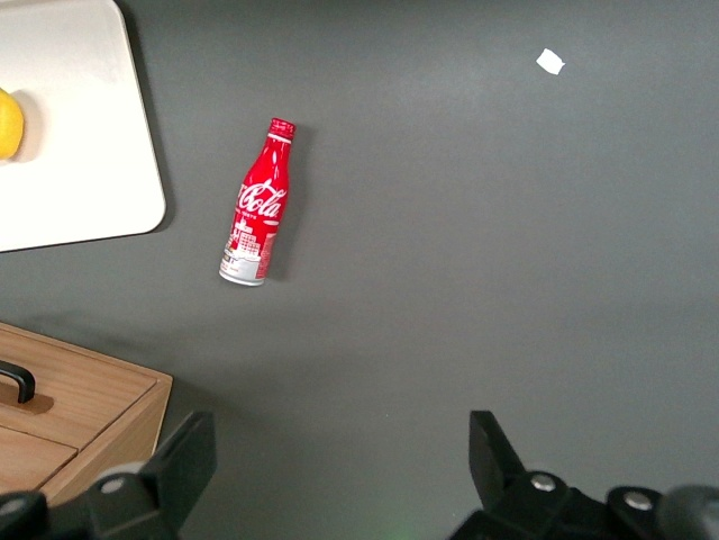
Given a maximum jaw aperture of 0.8 inches, is the coke bottle narrow enough to be grasped between the jaws? True or false?
false
Picture-wise, does getting the small white scrap to the coke bottle require moving it down or up?
down
If the robot picked up the coke bottle, which horizontal direction would it need to carry it to reach the lemon?
left
